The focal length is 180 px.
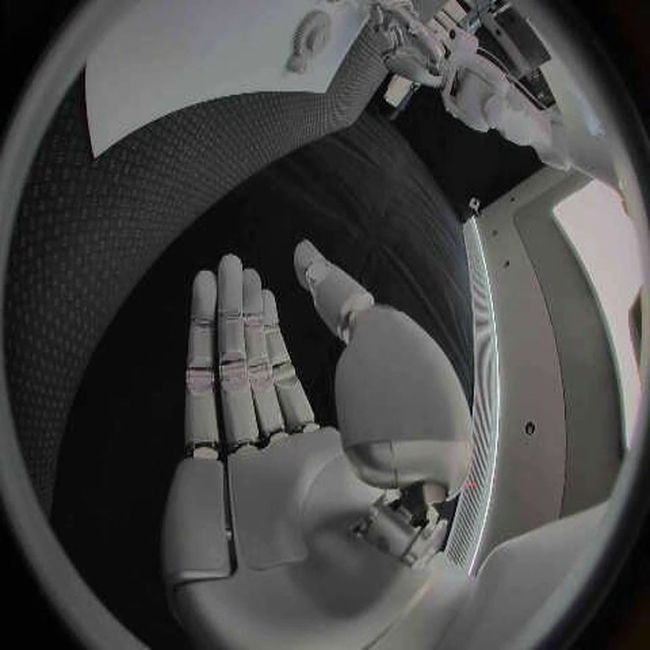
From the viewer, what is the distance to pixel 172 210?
0.479 feet

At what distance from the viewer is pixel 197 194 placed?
0.553 ft

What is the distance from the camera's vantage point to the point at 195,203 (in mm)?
176
